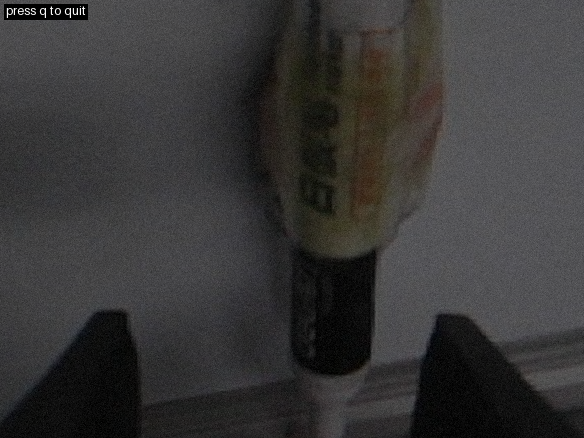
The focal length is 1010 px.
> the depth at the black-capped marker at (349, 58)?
Approx. 13.4 centimetres.
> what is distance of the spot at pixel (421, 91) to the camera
Approx. 15.0 centimetres.
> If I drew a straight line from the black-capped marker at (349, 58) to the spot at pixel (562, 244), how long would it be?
Approx. 7.8 centimetres.
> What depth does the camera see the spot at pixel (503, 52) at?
Approx. 16.5 centimetres.
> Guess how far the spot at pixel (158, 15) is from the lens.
Approx. 15.4 centimetres.
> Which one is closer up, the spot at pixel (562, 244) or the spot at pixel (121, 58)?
The spot at pixel (121, 58).
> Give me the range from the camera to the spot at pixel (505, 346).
Approx. 20.8 centimetres.
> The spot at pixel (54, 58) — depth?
Approx. 15.6 centimetres.
